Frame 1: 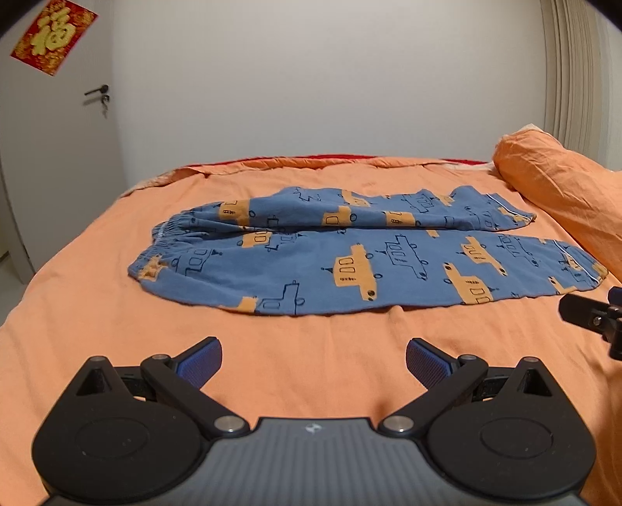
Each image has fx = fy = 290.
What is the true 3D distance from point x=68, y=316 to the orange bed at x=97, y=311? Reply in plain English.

Going straight from point x=68, y=316 to the orange bed at x=97, y=311 covers 44 millimeters.

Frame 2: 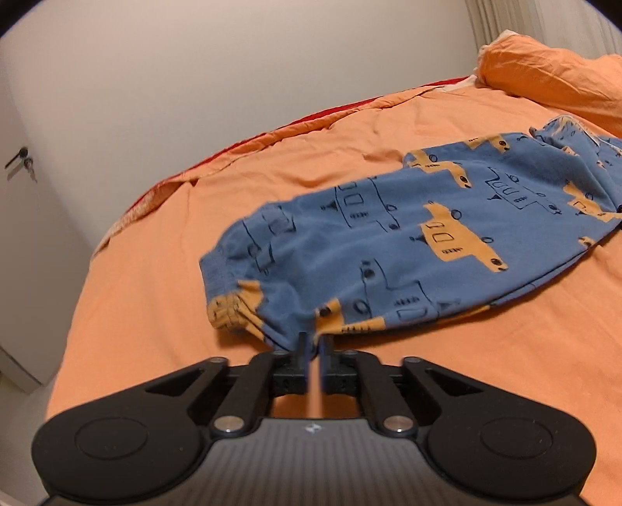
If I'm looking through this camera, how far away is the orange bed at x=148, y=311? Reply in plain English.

From the lens, the orange bed at x=148, y=311 is about 240 millimeters away.

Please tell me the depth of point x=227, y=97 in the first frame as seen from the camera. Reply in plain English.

The distance from the camera to point x=227, y=97 in the first frame is 1341 millimeters.

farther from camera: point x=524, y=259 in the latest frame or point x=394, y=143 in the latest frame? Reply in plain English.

Of point x=524, y=259 in the latest frame and point x=394, y=143 in the latest frame, the more remote from the camera is point x=394, y=143 in the latest frame.

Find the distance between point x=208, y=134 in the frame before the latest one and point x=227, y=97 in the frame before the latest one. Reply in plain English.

The segment joining point x=208, y=134 in the frame before the latest one and point x=227, y=97 in the frame before the latest one has a length of 241 millimeters.

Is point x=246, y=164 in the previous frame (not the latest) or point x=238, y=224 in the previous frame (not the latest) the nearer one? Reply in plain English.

When point x=246, y=164 in the previous frame (not the latest) and point x=238, y=224 in the previous frame (not the latest) are compared by distance to the camera, the closer is point x=238, y=224 in the previous frame (not the latest).

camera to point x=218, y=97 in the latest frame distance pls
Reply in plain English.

Along the camera's viewing axis, point x=218, y=97 in the latest frame is 1192 millimeters out.

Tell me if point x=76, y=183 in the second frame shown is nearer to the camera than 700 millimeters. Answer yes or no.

No.

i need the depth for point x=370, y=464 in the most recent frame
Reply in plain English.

The camera sees point x=370, y=464 in the most recent frame at a depth of 48 millimeters.

